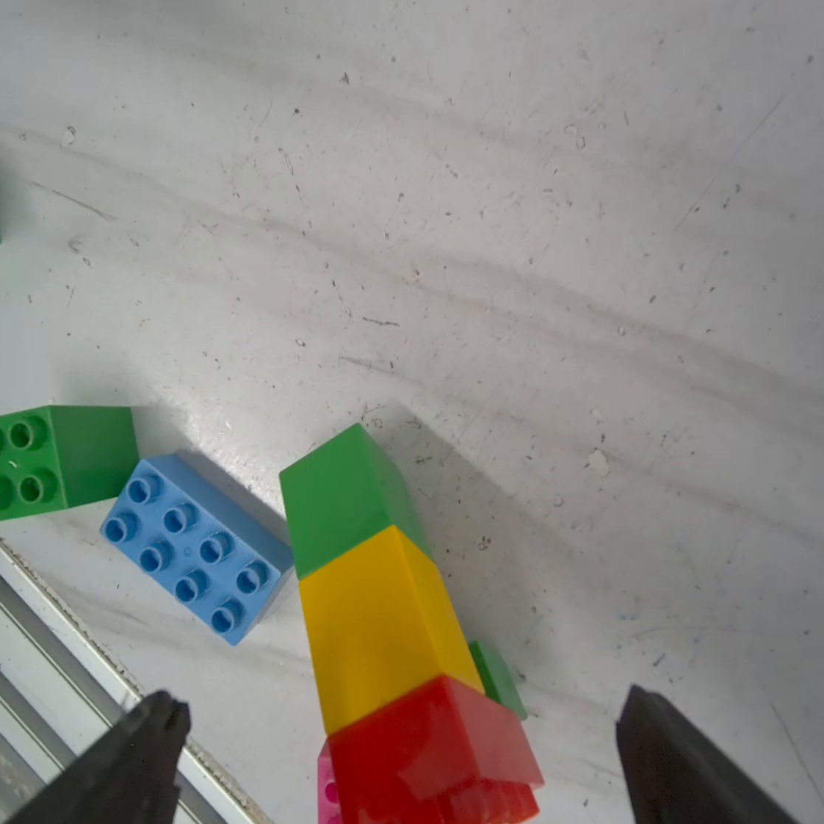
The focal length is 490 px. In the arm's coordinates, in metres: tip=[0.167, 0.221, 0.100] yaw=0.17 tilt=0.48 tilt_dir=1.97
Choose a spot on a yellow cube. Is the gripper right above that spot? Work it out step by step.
Yellow cube: at (382, 622)
Spot straight below the gripper: (416, 688)
Gap right in the image ≈ -0.009 m
Gap up in the image ≈ 0.010 m
Image right, in the arm's axes = (cos(yaw), sin(yaw)) = (cos(0.17), sin(0.17)) = (0.986, 0.169)
Image up, in the arm's axes = (-sin(yaw), cos(yaw)) = (-0.169, 0.986)
Move = gap right × image right + gap up × image up = -0.009 × (0.986, 0.169) + 0.010 × (-0.169, 0.986) = (-0.011, 0.008) m
New position = tip + move = (0.167, 0.221) + (-0.011, 0.008) = (0.156, 0.229) m
Length of the move = √((-0.011)² + 0.008²) = 0.014 m
Lined up (within 0.02 m)? 0.014 < 0.02, so yes
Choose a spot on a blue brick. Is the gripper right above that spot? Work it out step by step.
Blue brick: at (192, 540)
Spot straight below the gripper: (416, 688)
Gap right in the image ≈ -0.085 m
Gap up in the image ≈ 0.019 m
Image right, in the arm's axes = (cos(yaw), sin(yaw)) = (cos(0.17), sin(0.17)) = (0.986, 0.169)
Image up, in the arm's axes = (-sin(yaw), cos(yaw)) = (-0.169, 0.986)
Move = gap right × image right + gap up × image up = -0.085 × (0.986, 0.169) + 0.019 × (-0.169, 0.986) = (-0.087, 0.004) m
New position = tip + move = (0.167, 0.221) + (-0.087, 0.004) = (0.080, 0.225) m
Length of the move = √((-0.087)² + 0.004²) = 0.087 m
Lined up (within 0.02 m)? 0.087 ≥ 0.02, so no
